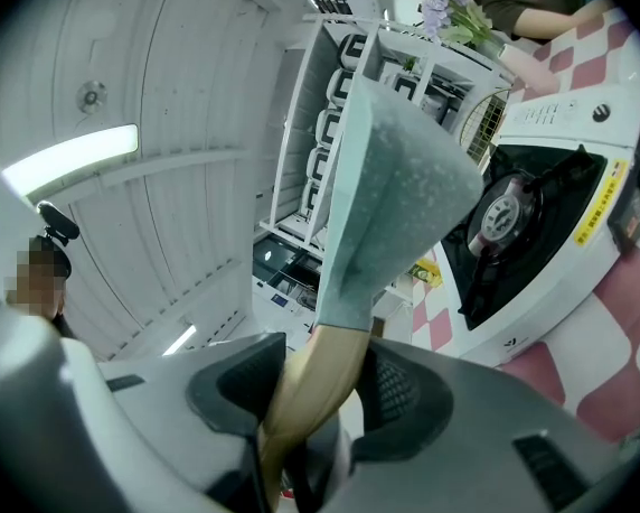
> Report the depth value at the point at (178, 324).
Approx. 227.1cm
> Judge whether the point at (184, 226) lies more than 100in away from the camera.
No
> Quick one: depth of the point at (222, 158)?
Approx. 156.5cm
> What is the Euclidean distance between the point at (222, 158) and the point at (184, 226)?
Approx. 96.0cm
